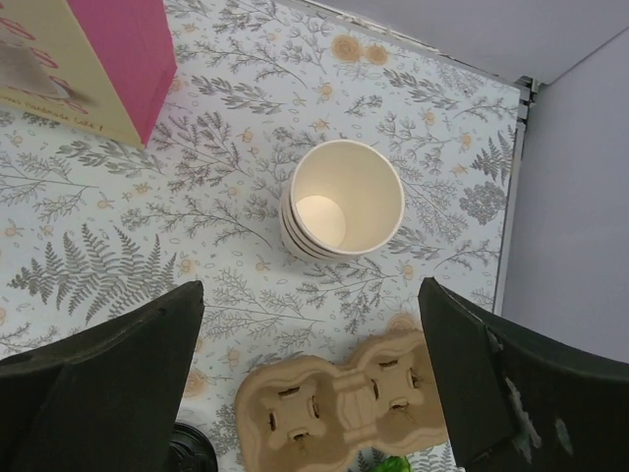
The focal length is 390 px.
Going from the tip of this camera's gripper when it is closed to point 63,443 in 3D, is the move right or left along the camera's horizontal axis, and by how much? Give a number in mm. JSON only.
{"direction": "left", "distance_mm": 44}

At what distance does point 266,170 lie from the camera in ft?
1.46

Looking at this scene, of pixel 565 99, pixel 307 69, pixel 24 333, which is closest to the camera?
pixel 24 333

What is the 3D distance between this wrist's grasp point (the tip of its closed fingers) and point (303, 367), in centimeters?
22.3

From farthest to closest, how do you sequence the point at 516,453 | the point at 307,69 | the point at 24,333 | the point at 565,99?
the point at 565,99, the point at 307,69, the point at 24,333, the point at 516,453

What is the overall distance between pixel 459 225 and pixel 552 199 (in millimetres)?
123

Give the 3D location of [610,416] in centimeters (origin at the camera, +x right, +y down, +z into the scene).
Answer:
(4.2, 2.5, 5.4)

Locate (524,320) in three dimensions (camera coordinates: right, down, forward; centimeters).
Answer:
(26.0, 9.9, 47.6)

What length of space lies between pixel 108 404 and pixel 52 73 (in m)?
0.32

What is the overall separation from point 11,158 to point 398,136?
1.409 ft

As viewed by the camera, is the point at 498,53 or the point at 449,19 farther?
the point at 498,53

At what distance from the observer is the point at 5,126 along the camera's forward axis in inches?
15.54

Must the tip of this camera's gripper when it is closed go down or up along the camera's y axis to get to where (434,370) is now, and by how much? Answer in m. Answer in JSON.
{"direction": "down", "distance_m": 0.025}

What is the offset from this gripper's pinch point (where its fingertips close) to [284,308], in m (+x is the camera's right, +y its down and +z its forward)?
(-0.032, 0.055, 0.275)

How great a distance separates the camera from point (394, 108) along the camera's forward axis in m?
0.49

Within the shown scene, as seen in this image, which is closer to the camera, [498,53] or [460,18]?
[460,18]

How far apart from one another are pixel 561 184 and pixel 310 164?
1.159ft

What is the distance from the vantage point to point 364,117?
1.575 feet

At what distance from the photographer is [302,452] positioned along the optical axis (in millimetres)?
355

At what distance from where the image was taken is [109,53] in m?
0.28

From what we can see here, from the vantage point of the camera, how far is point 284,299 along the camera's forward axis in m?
0.42

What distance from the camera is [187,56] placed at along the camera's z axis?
44.6cm

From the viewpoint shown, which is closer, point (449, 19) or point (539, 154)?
point (449, 19)

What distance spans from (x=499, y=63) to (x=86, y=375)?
2.021 feet

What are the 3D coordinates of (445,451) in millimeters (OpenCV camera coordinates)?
(148, 239, 432)

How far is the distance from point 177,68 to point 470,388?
460 mm

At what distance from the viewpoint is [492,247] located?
488 mm
